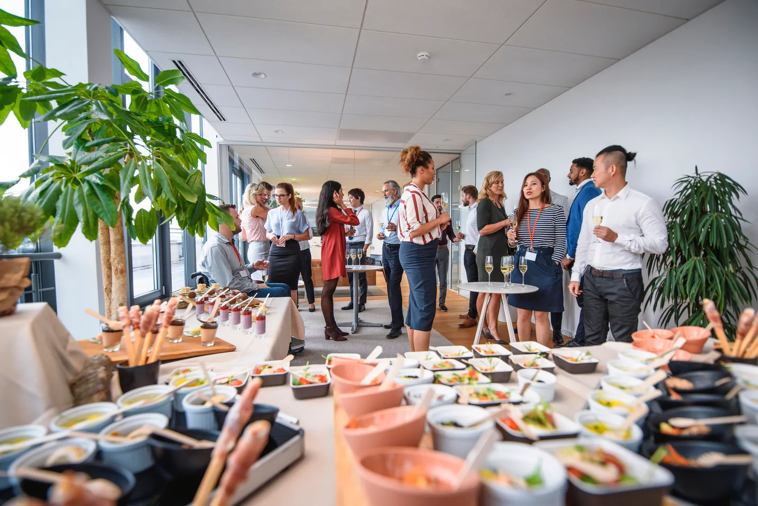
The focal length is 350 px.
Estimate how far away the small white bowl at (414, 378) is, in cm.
92.9
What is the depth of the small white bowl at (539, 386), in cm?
90.1
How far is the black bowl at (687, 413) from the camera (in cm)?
64.3
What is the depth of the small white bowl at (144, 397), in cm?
76.1
